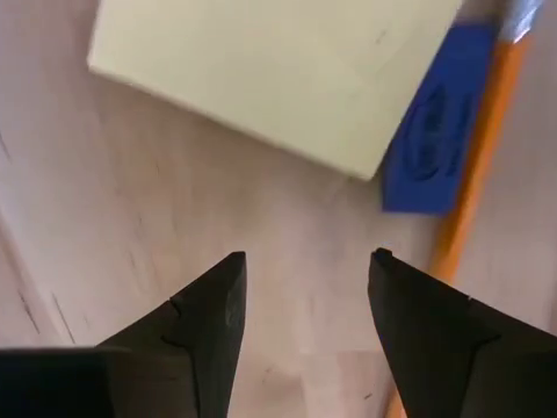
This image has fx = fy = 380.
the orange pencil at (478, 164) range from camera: 0.107 m
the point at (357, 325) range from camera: 0.144 m
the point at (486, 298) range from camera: 0.135 m
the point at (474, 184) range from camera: 0.110 m
